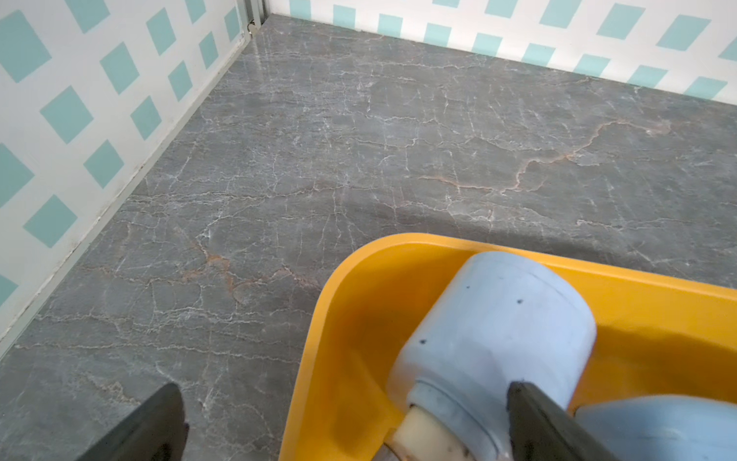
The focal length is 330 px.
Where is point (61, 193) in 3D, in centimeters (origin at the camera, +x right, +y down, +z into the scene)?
(-24.1, -2.7, 23.5)

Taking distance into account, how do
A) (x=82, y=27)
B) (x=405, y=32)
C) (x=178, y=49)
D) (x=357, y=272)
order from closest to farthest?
(x=357, y=272)
(x=82, y=27)
(x=178, y=49)
(x=405, y=32)

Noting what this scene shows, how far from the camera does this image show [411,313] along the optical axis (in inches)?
7.90

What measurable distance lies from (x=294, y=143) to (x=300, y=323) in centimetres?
14.7

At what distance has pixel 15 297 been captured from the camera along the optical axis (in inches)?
8.59

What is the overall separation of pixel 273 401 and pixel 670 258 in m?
0.288

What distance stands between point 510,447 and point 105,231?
26.0cm

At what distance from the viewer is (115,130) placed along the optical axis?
10.53 inches

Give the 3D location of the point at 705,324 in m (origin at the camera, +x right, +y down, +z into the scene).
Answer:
(0.163, 0.043, 0.176)

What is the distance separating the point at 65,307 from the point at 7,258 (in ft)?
0.244

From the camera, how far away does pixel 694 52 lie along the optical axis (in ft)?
1.203

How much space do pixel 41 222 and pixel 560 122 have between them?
44.6cm

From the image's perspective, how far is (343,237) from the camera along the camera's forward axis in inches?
9.18

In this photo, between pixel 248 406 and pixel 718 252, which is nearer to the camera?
pixel 248 406

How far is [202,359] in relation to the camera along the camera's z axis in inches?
7.16

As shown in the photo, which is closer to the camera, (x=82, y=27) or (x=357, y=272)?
(x=357, y=272)

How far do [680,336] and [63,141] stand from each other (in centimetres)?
41.1

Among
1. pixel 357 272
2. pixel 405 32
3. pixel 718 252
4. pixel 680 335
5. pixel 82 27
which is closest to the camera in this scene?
pixel 357 272

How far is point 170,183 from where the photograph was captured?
24.2cm

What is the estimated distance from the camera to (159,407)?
8.4cm

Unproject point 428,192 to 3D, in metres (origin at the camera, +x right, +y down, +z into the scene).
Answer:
(0.046, -0.029, 0.264)

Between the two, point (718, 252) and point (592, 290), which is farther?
point (718, 252)

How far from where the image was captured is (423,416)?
0.350 feet
